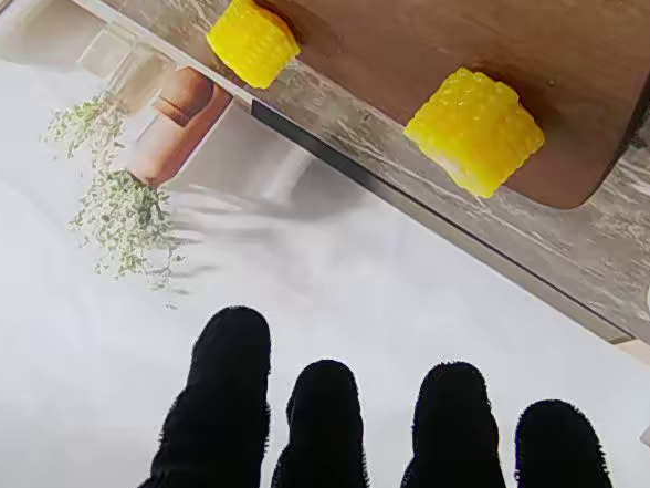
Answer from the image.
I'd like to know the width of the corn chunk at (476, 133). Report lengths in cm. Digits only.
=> 4.4
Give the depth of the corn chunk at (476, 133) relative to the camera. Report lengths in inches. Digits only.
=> 9.1
